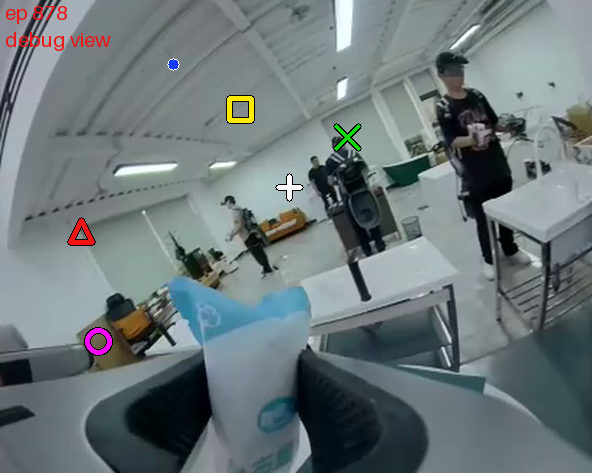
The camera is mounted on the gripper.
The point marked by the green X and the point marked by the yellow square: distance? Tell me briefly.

It comes to 314 cm.

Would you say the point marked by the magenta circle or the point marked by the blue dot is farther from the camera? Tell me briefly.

The point marked by the magenta circle lies farther out.

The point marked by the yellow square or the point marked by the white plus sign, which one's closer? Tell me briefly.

Going with the point marked by the yellow square.

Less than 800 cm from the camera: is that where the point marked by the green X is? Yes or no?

Yes

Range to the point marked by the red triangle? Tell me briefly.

Depth: 287 cm.

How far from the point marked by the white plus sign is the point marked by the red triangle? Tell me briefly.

485 cm or so.

